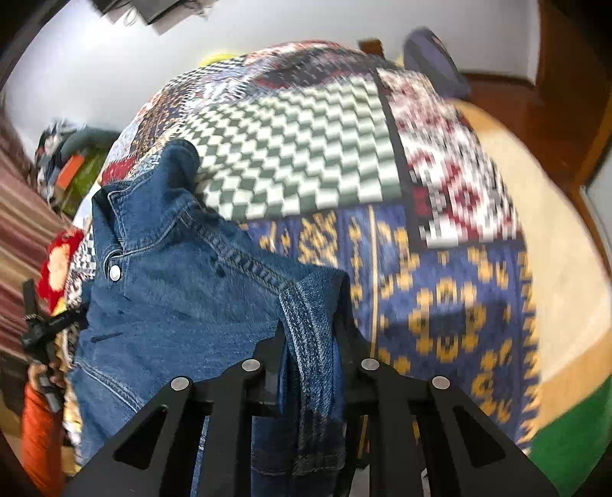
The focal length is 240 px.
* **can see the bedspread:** yes
